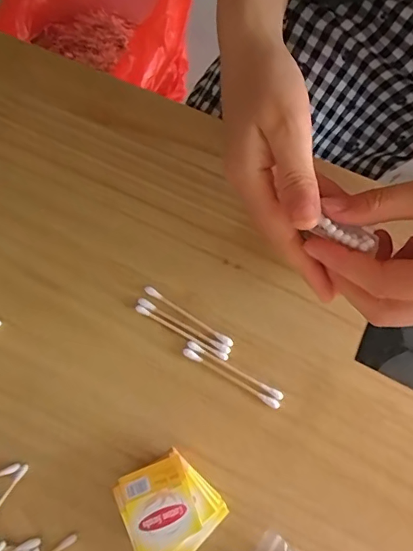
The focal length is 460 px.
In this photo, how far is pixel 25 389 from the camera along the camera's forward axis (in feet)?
1.07

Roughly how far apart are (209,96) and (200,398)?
0.764ft

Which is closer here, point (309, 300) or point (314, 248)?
point (314, 248)

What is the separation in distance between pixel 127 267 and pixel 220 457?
142mm

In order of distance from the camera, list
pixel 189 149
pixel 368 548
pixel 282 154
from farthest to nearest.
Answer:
pixel 189 149 → pixel 368 548 → pixel 282 154

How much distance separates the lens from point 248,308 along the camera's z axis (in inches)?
12.73

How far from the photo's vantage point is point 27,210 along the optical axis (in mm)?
357

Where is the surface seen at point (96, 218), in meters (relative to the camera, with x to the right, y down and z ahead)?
(-0.081, -0.045, 0.351)

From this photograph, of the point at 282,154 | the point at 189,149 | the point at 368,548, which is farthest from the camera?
the point at 189,149

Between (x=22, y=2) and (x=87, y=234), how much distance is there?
745 millimetres

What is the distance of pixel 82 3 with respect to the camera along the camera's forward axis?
3.237 feet

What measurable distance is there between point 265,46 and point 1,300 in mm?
247

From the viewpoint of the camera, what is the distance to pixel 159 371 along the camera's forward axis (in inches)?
12.65

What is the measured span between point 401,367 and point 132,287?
7.52 inches

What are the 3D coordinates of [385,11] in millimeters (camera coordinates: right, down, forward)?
(134, -199, 318)

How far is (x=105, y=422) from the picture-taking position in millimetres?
321

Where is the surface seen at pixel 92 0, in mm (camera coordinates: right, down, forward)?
(-250, -611, 980)

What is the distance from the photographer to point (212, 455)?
31.3 cm

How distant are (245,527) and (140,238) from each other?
0.655 ft

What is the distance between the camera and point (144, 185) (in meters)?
0.35

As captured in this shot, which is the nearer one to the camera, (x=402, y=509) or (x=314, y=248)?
(x=314, y=248)

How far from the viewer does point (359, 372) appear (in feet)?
1.01
